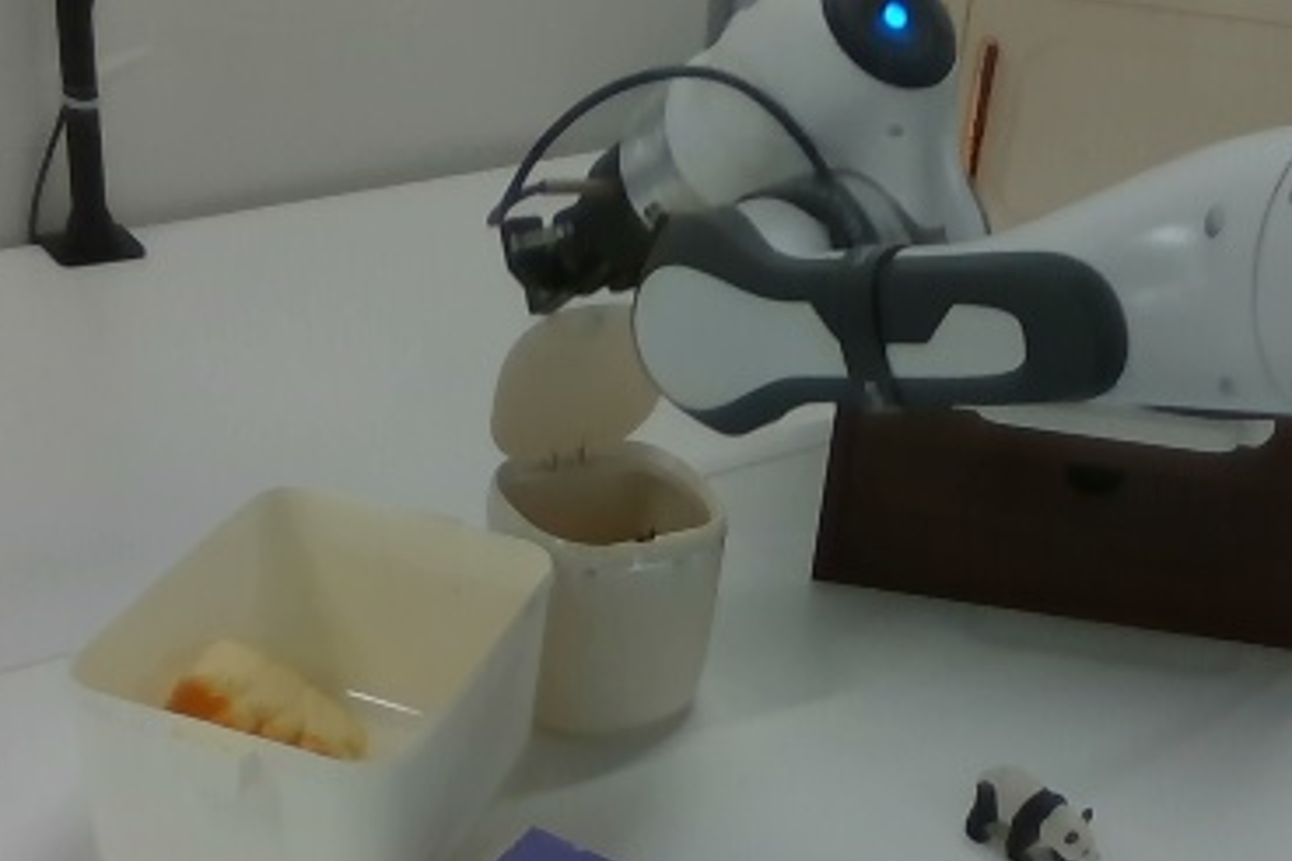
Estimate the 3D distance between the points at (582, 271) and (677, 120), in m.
0.158
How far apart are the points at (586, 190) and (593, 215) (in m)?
0.015
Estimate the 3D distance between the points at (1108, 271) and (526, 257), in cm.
42.0
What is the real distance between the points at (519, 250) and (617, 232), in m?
0.066
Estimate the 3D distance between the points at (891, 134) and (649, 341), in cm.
14.0
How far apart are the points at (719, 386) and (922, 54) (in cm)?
17.1
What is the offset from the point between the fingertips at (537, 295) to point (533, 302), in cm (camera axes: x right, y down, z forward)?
-0.1, 0.6, -1.0
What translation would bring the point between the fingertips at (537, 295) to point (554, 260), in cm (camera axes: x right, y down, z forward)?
1.3, -1.1, -5.1
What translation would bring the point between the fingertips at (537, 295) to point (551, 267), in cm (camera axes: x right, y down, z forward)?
1.1, -0.6, -5.4
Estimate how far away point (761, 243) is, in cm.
91.4
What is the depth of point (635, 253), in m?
1.101
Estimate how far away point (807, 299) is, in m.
0.882
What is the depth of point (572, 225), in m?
1.123
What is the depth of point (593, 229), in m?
1.109
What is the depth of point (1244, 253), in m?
0.771
